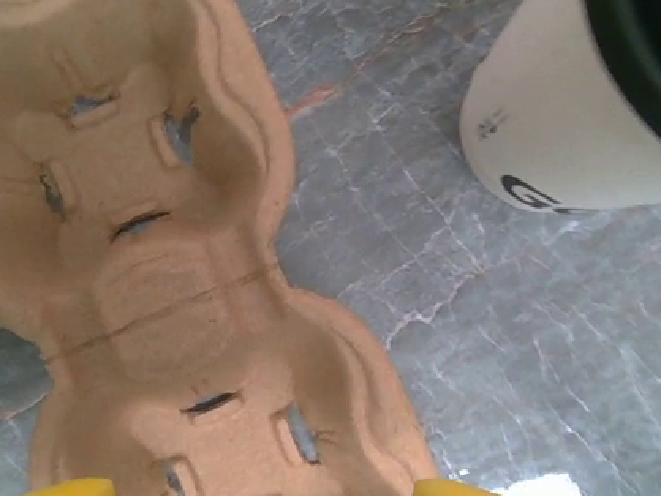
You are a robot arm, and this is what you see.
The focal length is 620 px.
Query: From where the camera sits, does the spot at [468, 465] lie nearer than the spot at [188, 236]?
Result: no
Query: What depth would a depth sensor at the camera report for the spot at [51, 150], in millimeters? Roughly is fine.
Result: 204
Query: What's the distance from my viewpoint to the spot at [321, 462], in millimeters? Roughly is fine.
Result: 207
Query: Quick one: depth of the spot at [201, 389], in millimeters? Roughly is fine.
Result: 198
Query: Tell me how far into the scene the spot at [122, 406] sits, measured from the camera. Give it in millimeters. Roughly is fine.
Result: 182
